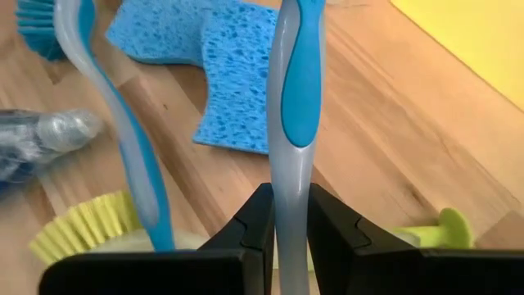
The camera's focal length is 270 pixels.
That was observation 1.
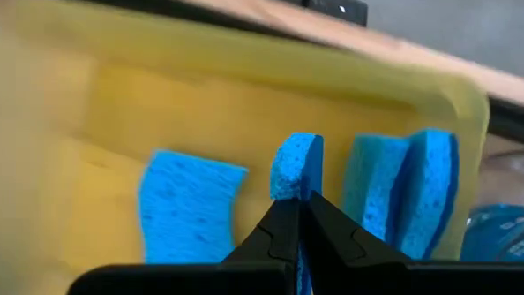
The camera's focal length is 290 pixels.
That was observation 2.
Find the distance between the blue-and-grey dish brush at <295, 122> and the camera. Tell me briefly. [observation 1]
Roughly 3.6 in from the viewpoint.
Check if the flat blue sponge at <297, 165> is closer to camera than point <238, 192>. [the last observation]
Yes.
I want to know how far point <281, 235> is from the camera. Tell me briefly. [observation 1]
3.7 in or so.
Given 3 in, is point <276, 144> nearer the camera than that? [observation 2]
No.
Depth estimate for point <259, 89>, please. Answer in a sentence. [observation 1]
It's 7.0 in away.
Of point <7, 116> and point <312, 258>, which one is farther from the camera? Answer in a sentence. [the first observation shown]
Point <7, 116> is the farther one.
